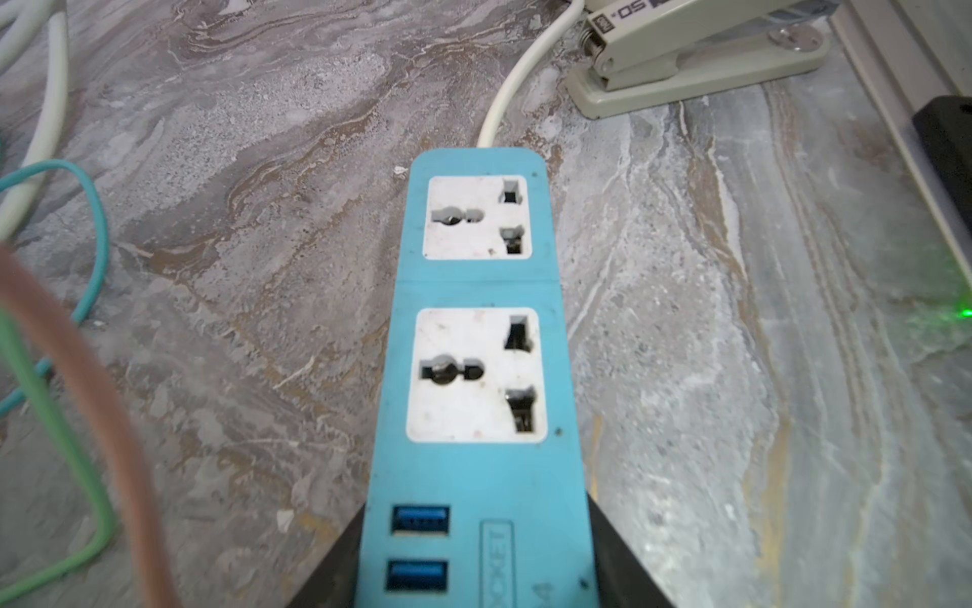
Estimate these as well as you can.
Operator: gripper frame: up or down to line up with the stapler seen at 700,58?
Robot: up
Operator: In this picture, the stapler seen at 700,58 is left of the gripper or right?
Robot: right
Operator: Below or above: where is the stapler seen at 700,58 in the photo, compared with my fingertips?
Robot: above
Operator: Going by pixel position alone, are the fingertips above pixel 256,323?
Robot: no
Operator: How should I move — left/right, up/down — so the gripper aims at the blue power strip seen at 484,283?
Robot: 0.2 centimeters right; 5.1 centimeters up
